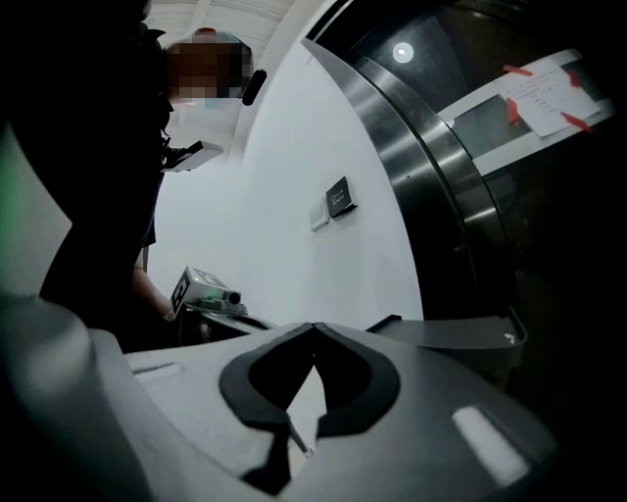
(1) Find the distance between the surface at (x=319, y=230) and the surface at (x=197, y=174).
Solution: 264.7 centimeters or so.
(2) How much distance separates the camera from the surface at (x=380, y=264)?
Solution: I'd estimate 29.4 centimeters.
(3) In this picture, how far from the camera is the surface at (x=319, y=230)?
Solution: Roughly 46.6 centimeters from the viewpoint.
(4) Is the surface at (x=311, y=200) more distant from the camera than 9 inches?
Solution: yes
